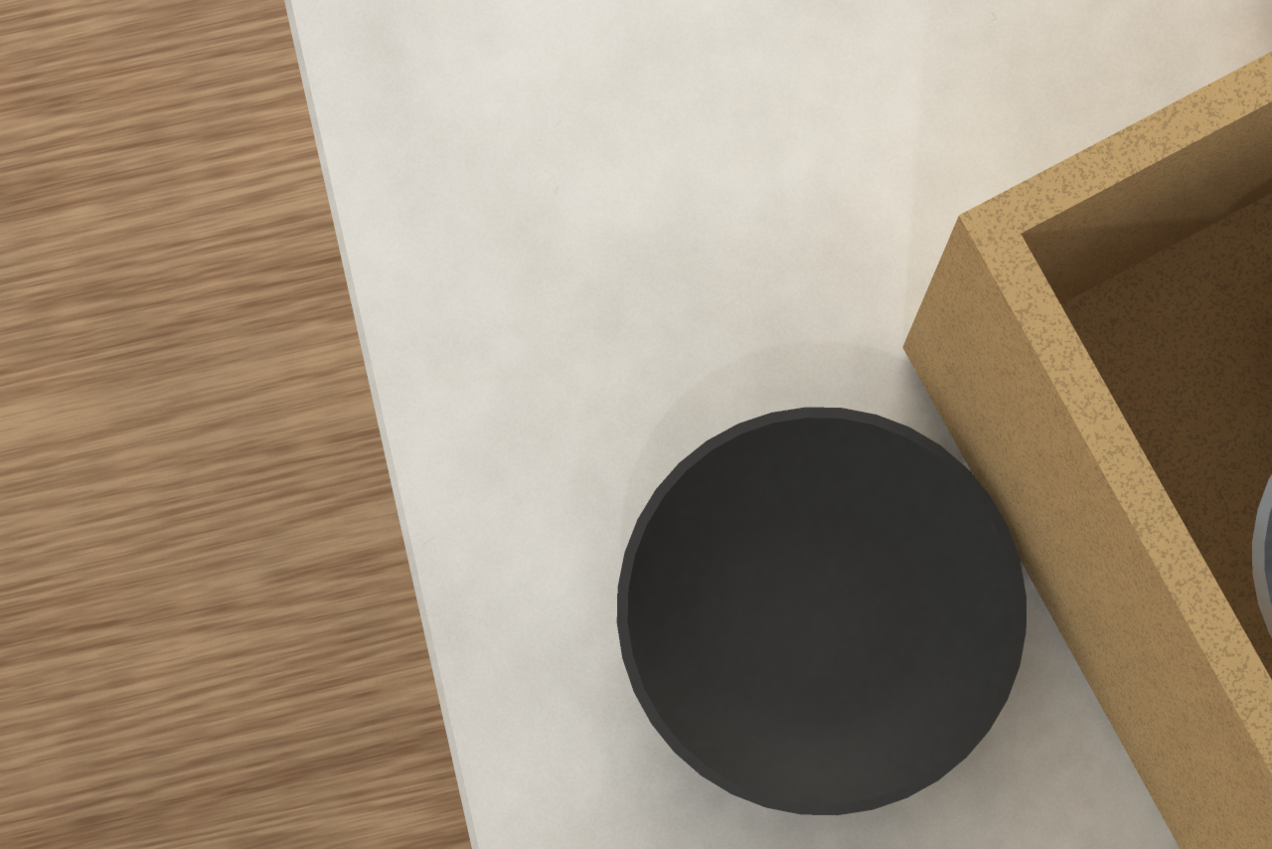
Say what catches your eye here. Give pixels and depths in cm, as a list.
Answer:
- bowl (821, 610): 91.8 cm

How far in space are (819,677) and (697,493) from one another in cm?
6.2

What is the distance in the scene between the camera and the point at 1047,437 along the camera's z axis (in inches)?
31.37

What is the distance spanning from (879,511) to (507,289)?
124 mm

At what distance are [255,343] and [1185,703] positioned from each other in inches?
34.34

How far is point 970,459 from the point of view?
3.014ft

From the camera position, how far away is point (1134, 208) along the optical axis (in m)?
0.82

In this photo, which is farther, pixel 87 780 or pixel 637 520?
pixel 87 780

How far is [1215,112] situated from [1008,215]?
5.5cm

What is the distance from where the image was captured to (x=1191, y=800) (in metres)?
0.86

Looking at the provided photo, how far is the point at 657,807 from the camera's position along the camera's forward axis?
91.4cm

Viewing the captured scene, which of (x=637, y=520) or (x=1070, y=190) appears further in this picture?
(x=637, y=520)

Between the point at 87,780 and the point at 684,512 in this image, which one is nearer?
the point at 684,512

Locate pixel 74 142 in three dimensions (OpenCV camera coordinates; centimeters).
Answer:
(-27.8, -13.9, 162.0)

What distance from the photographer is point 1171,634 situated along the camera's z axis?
774mm

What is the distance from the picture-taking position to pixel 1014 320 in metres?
0.77

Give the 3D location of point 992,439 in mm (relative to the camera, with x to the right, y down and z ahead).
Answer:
(95, 4, 870)

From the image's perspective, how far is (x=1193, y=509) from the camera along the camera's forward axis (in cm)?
92.2
